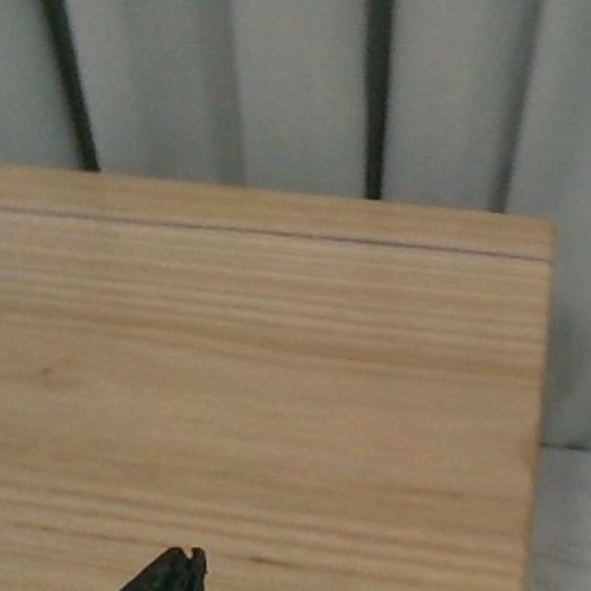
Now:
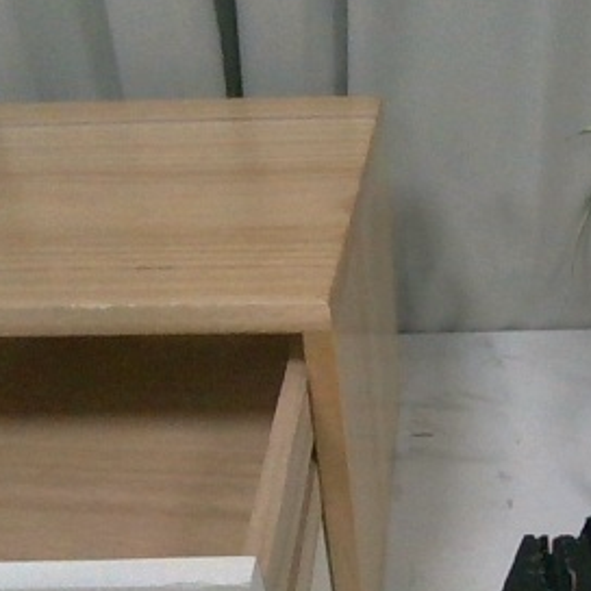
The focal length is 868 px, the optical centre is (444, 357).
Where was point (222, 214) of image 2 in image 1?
[364, 447]
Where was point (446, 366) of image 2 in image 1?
[573, 500]
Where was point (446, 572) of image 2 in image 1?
out of view
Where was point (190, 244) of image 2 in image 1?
[321, 513]
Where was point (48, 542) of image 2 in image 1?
out of view
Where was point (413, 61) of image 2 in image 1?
out of view
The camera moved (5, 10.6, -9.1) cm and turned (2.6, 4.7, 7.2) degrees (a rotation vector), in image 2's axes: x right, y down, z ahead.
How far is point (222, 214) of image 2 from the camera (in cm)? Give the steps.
In image 1: (364, 447)
Lens distortion: small
Without the rotation = (364, 447) rotated by (-2.6, -4.7, -7.2) degrees = (306, 502)
Disparity in y = 502 - 214 = 288 px
Pixels from centre = 502 - 357 = 145 px
Depth = (focal length × move down - pixels from centre × move ahead) / disparity = (868 × 10.6 - 145 × (-9.1)) / 288 = (9200.8 - (-1319.5)) / 288 = 10520.3 / 288 = 36.5 cm
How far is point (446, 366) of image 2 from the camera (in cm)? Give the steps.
In image 1: (573, 500)
Lens distortion: small
Without the rotation = (573, 500) rotated by (-2.6, -4.7, -7.2) degrees = (521, 526)
Disparity in y = 526 - 366 = 160 px
Pixels from centre = 526 - 357 = 169 px
Depth = (focal length × move down - pixels from centre × move ahead) / disparity = (868 × 10.6 - 169 × (-9.1)) / 160 = (9200.8 - (-1537.9)) / 160 = 10738.7 / 160 = 67.1 cm
